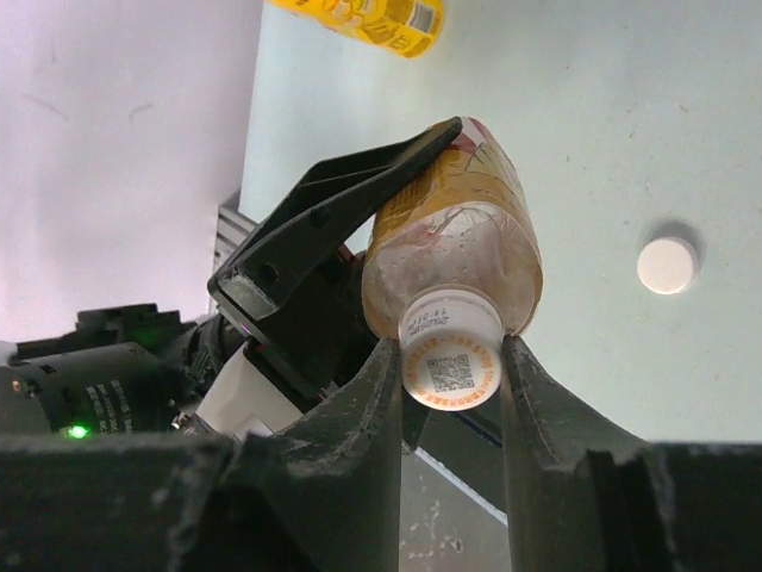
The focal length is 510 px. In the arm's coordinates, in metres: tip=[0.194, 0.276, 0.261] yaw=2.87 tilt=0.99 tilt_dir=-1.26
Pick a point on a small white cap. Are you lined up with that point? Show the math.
Small white cap: at (668, 259)
Spot straight below the gripper: (517, 330)
Error right in the picture ≈ -0.020 m (measured in the arm's xy plane; from this camera angle, the point appears right of the landing spot)
Error up in the picture ≈ 0.012 m
Picture right, in the arm's axes = (cos(yaw), sin(yaw)) = (cos(2.87), sin(2.87)) = (-0.963, 0.268)
Picture up, in the arm's axes = (-sin(yaw), cos(yaw)) = (-0.268, -0.963)
Move = error right × picture right + error up × picture up = -0.020 × (-0.963, 0.268) + 0.012 × (-0.268, -0.963) = (0.016, -0.017) m
New position = tip + move = (0.194, 0.276) + (0.016, -0.017) = (0.210, 0.259) m
Length of the move = √(0.016² + (-0.017)²) = 0.023 m
Lined up (within 0.02 m)? 0.023 ≥ 0.02, so no
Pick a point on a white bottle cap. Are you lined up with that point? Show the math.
White bottle cap: at (450, 324)
Spot straight below the gripper: (517, 330)
Error right in the picture ≈ 0.008 m (measured in the arm's xy plane; from this camera angle, the point appears left of the landing spot)
Error up in the picture ≈ 0.009 m
Picture right, in the arm's axes = (cos(yaw), sin(yaw)) = (cos(2.87), sin(2.87)) = (-0.963, 0.268)
Picture up, in the arm's axes = (-sin(yaw), cos(yaw)) = (-0.268, -0.963)
Move = error right × picture right + error up × picture up = 0.008 × (-0.963, 0.268) + 0.009 × (-0.268, -0.963) = (-0.010, -0.007) m
New position = tip + move = (0.194, 0.276) + (-0.010, -0.007) = (0.184, 0.269) m
Length of the move = √((-0.010)² + (-0.007)²) = 0.012 m
Lined up (within 0.02 m)? 0.012 < 0.02, so yes
